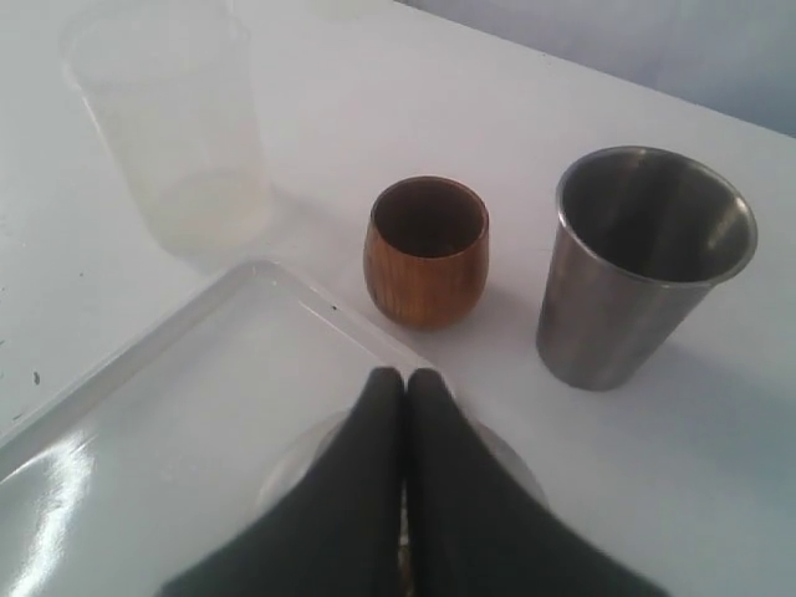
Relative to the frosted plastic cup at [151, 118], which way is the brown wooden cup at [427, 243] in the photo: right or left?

right

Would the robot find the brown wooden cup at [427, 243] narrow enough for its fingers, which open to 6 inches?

yes

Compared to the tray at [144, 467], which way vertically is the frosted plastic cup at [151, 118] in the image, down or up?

up

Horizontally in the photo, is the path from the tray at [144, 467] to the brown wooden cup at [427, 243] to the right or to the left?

right

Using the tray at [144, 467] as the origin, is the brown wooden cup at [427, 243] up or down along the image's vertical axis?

up

